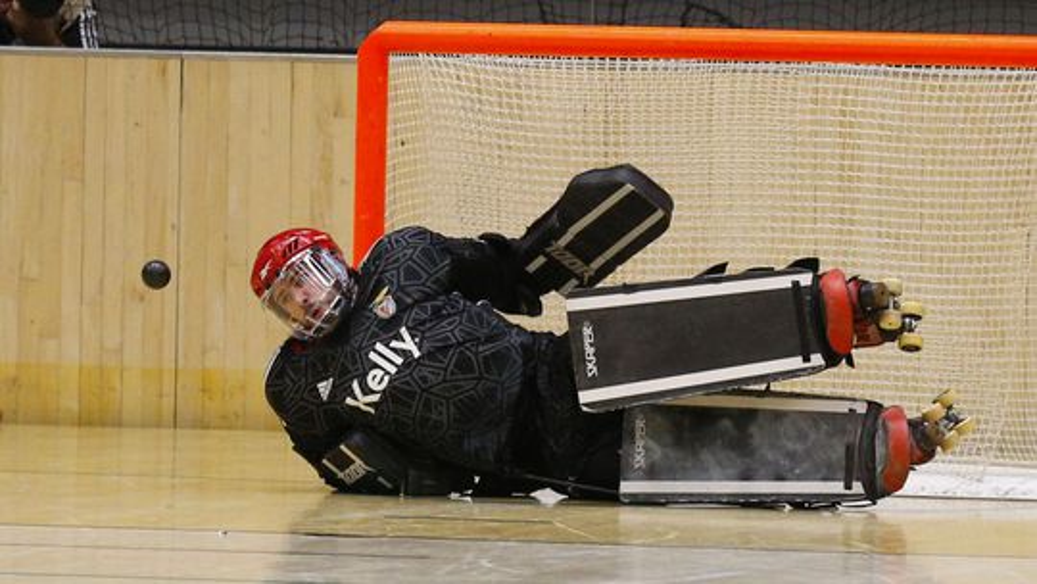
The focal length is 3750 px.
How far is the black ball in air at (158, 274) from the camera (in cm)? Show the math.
Edge pixels: (140, 274), (172, 274)
Physical size: about 14.4 cm
Apparent size = 172 - 140 = 32 px
Distance = focal length * physical size / apparent size = 3750 * 14.4 / 32 = 1687.5 cm
